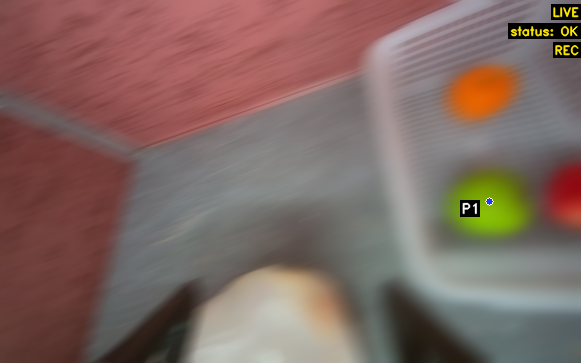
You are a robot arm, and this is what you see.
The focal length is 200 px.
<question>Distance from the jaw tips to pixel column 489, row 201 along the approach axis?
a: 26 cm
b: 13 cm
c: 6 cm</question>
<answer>b</answer>
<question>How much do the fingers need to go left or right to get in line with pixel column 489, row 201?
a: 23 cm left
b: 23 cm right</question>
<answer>b</answer>
